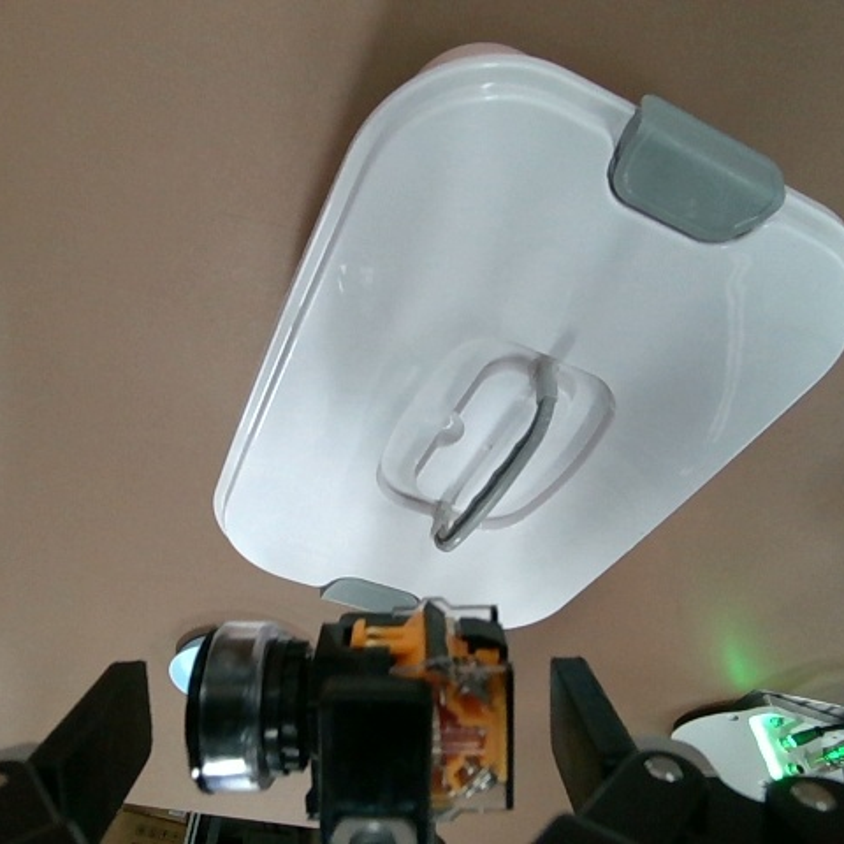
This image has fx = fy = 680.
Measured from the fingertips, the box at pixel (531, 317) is 18.1 cm away.
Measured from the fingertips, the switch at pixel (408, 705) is 1.6 cm away.
